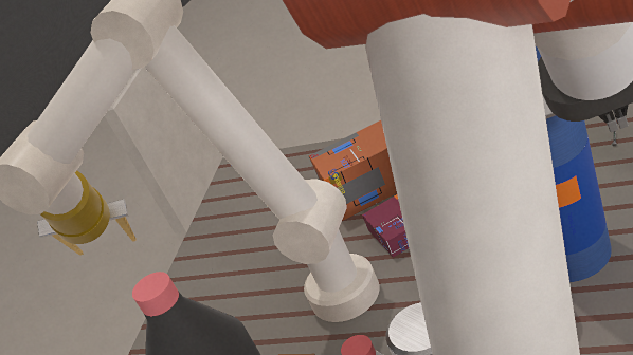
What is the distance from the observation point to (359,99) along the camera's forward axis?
9.442ft

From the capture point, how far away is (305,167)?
1273mm

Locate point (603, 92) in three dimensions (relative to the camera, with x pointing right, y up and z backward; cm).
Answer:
(20.6, 6.1, -62.3)

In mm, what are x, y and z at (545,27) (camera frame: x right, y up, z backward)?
(141, 92, -534)

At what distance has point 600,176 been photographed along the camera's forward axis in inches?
40.64

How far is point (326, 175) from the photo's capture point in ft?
3.630

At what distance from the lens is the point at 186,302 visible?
65.6 centimetres

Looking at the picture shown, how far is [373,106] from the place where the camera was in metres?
2.816

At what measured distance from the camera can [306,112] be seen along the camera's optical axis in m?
2.935

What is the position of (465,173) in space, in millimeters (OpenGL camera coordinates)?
(64, 2, -377)

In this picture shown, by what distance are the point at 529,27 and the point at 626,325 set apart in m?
0.559

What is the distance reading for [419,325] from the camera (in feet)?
2.553

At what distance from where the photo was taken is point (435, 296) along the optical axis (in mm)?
415
